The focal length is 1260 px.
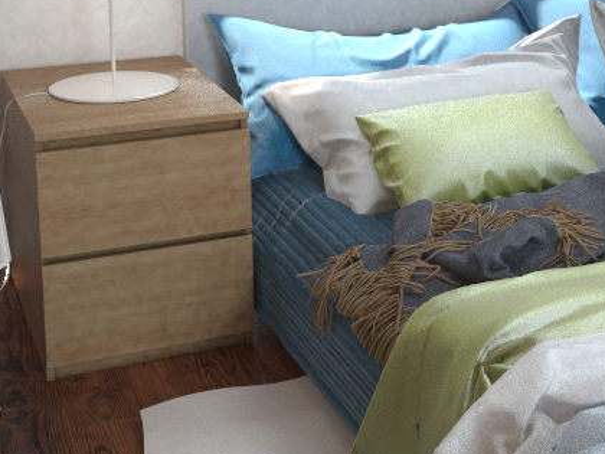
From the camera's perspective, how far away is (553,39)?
9.90 ft

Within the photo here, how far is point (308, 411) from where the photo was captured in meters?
2.47

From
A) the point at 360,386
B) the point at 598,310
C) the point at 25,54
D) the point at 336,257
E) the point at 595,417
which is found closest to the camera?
the point at 595,417

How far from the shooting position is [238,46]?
9.88 ft

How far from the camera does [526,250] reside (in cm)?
227

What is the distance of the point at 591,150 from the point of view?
283 cm

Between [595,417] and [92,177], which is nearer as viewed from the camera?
[595,417]

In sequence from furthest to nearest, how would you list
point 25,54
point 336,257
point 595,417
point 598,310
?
point 25,54 → point 336,257 → point 598,310 → point 595,417

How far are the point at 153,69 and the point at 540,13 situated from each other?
1052 millimetres

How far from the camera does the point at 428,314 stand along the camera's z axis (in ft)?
6.68

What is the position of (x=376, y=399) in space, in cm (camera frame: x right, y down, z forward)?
(12, 27, 207)

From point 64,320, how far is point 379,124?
74 centimetres

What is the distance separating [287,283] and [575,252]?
0.62 meters

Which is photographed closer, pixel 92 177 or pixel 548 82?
pixel 92 177

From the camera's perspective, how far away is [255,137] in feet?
9.61

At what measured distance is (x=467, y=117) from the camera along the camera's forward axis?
2.65m

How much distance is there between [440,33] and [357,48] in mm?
238

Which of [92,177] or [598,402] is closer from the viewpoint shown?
[598,402]

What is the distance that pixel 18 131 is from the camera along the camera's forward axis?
9.09 ft

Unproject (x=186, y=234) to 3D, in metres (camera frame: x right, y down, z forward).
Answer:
(-0.23, 0.01, 2.66)

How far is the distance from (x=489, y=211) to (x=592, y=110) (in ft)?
2.96

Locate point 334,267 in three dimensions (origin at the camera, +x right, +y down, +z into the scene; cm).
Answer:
(6, 7, 237)

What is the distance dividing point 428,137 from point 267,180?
487 millimetres
